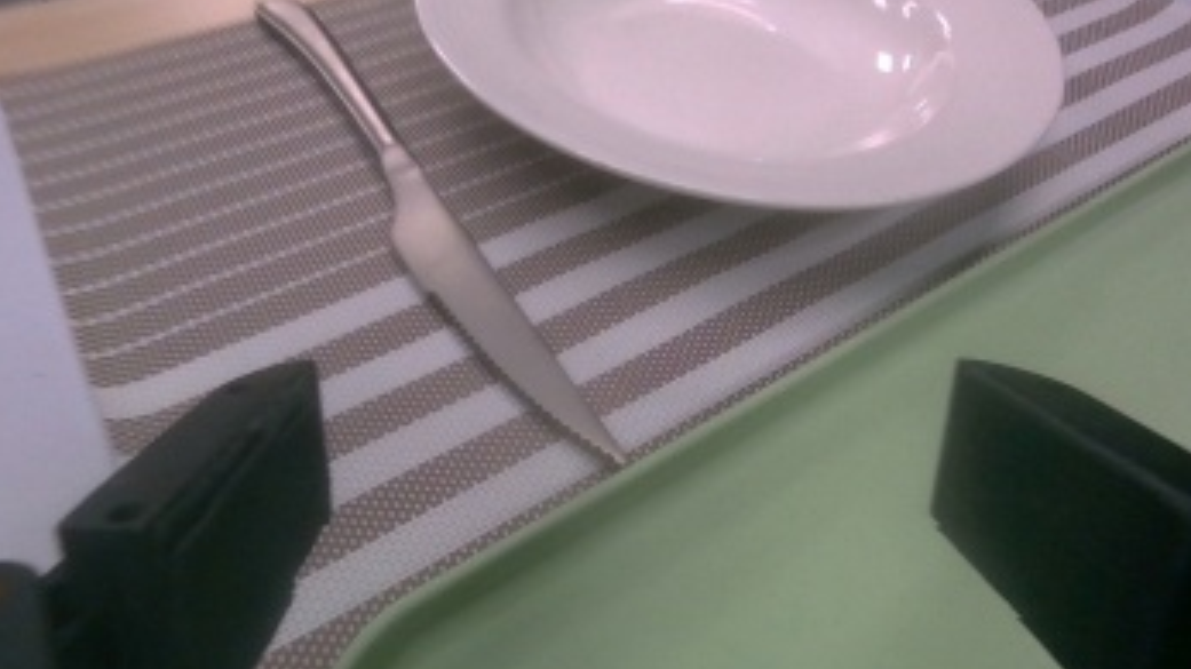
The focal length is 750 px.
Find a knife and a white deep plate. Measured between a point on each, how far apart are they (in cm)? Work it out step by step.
Knife: pixel (447, 265), depth ≈ 20.6 cm
White deep plate: pixel (801, 73), depth ≈ 27.2 cm
Difference in the image plane ≈ 14.4 cm
Depth difference = 27.2 - 20.6 = 6.6 cm
Straight-line distance = √(difference in the image plane² + depth difference²) = √(14.4² + 6.6²) = 15.8 cm
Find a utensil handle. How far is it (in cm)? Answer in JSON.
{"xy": [286, 15], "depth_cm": 27.2}
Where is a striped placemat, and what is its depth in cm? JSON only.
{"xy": [204, 183], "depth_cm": 22.6}
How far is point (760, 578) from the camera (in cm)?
15.7
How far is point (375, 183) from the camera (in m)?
0.230
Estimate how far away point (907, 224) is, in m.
0.232
